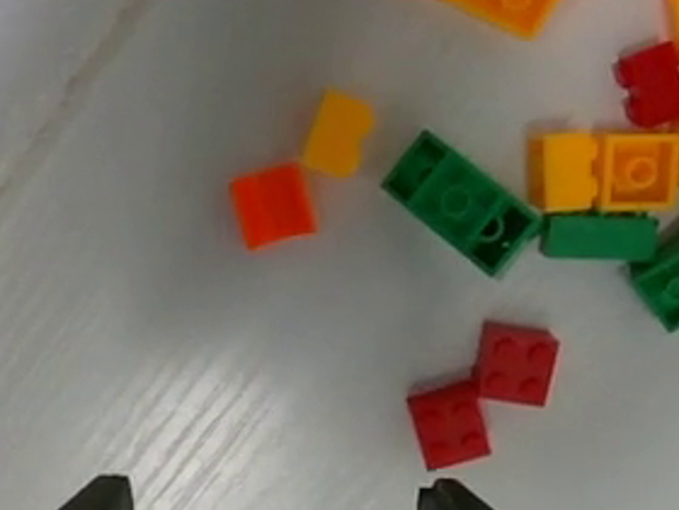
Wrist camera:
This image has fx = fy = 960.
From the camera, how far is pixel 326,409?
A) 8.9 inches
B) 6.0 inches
A
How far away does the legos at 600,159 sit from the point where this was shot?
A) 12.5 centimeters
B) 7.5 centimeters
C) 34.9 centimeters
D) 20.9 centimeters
D
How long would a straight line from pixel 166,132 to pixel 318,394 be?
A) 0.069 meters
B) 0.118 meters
A
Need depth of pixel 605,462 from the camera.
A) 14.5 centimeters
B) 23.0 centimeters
B
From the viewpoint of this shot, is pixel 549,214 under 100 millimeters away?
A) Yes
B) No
B
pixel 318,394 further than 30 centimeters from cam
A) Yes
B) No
B
